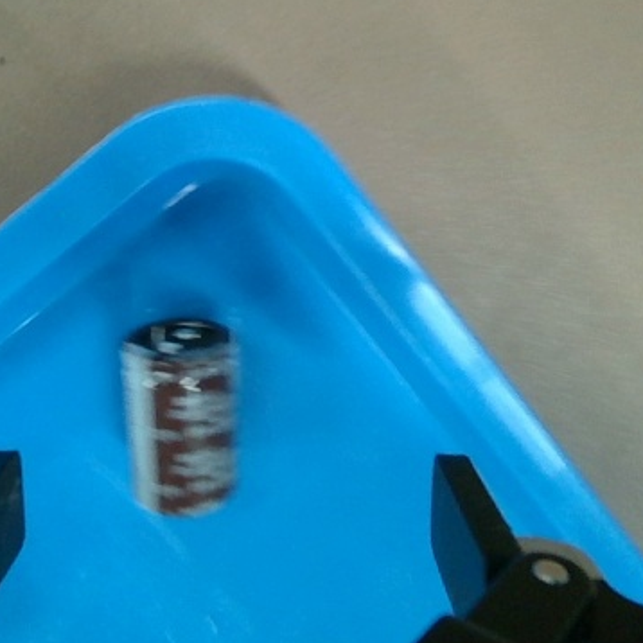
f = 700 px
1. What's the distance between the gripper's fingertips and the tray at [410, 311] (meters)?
0.061
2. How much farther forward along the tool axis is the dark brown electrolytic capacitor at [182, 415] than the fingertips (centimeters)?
1.8
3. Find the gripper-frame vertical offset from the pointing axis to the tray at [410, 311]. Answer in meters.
up: 0.041
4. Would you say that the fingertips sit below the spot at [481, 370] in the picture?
yes
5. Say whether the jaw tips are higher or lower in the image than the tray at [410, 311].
lower
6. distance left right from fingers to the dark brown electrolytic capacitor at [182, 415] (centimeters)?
left: 1.3
